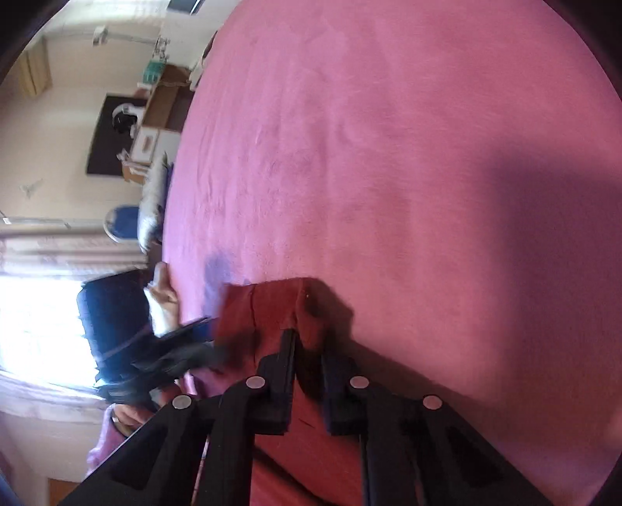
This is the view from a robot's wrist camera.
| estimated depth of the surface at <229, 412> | 6.1 centimeters. |
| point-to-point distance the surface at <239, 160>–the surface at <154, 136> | 172.4 centimeters. |
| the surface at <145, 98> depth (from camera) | 119.9 centimeters. |
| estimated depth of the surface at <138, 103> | 114.7 centimeters. |
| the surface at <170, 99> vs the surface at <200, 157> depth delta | 98.8 centimeters. |
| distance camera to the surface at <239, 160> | 18.8 centimeters. |
